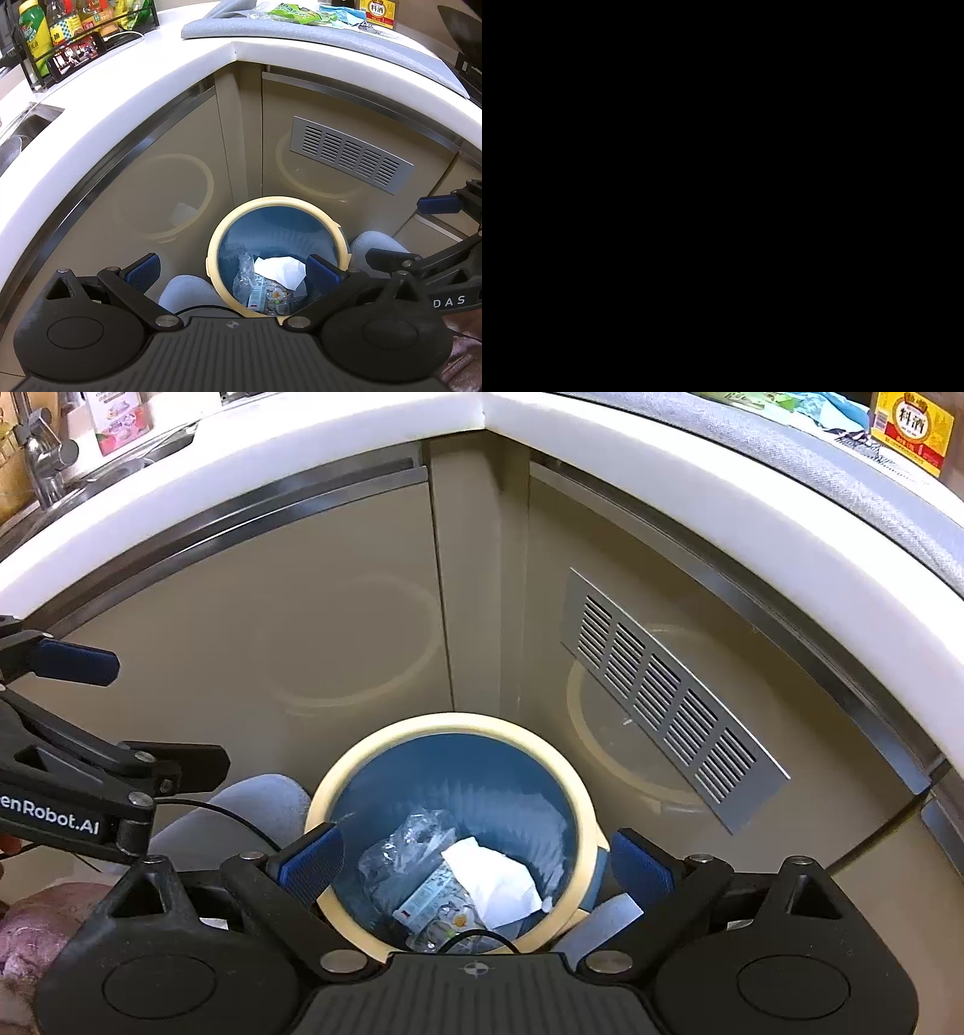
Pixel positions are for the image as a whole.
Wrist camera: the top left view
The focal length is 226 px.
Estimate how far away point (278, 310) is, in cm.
54.9
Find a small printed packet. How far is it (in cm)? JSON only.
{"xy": [255, 296], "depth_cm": 56.5}
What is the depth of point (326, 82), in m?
0.281
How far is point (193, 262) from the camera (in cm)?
47.8
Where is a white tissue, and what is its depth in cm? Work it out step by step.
Location: (280, 272)
Endpoints: (274, 280), (286, 256)
Apparent size = √((286 − 274)² + (280 − 256)²) = 27 px
Actual size ≈ 7.7 cm
Distance from the camera = focal length × actual size ÷ apparent size = 226 × 7.7 ÷ 27 = 64.5 cm
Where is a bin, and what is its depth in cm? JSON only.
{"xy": [278, 252], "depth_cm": 62.9}
